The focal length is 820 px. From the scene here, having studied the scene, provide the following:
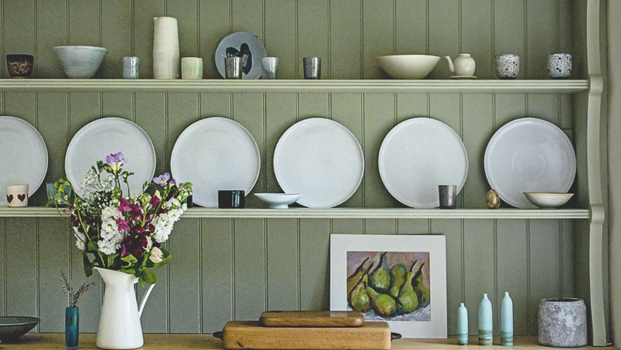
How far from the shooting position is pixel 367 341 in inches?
102

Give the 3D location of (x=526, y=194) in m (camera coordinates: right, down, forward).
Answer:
(0.74, 0.07, 2.80)

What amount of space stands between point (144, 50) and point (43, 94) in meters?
0.40

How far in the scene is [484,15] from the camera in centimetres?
298

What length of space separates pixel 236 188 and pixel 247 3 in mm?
670

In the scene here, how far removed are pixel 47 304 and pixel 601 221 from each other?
1.95 metres

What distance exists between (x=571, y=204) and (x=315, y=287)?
96cm

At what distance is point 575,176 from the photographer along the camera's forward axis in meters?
2.94

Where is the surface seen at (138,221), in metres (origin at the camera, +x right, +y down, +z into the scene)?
(-0.54, 0.15, 2.57)

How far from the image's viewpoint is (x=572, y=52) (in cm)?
296

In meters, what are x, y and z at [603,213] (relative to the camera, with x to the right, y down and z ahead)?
(0.96, 0.13, 2.70)

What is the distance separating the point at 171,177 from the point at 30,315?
2.36 ft

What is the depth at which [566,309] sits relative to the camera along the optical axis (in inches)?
106

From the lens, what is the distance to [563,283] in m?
2.95

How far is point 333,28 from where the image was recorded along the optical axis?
2974 mm

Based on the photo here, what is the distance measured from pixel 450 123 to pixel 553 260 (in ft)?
2.02

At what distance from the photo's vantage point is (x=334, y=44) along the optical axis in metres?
2.97

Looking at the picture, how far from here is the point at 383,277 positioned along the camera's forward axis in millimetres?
2921
